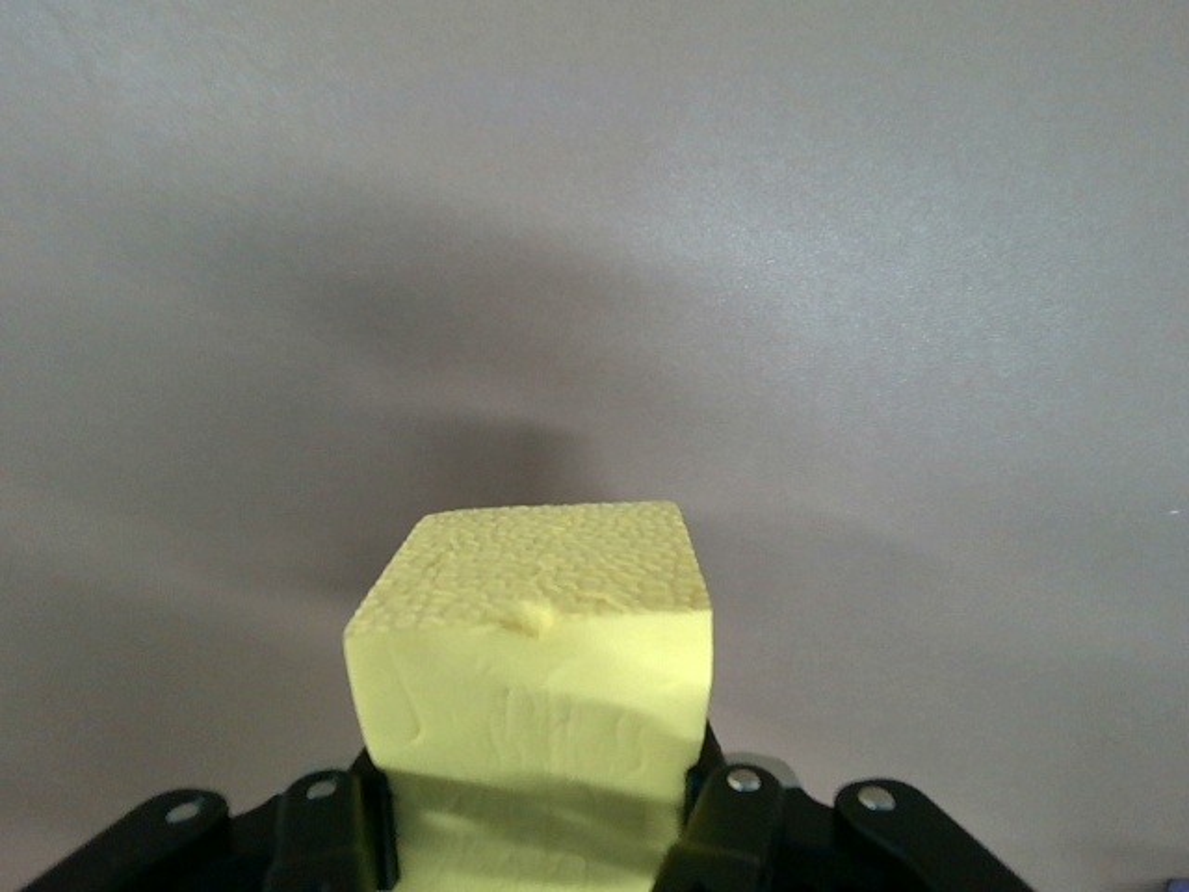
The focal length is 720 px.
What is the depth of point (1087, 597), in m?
0.24
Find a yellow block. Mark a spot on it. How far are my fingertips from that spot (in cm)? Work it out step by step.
Where the fingertips would meet: at (551, 710), depth ≈ 16.4 cm
Yellow block: at (530, 642), depth ≈ 10.9 cm
Ahead = object depth - fingertip depth = 10.9 - 16.4 = -5.5 cm
Right of the fingertips ≈ 0.0 cm
Down from the fingertips ≈ -3.1 cm
Total distance = √(ahead² + right² + down²) = √((-5.5)² + 0.0² + (-3.1)²) = 6.3 cm
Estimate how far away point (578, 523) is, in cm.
14.9
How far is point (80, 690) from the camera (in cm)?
28.0
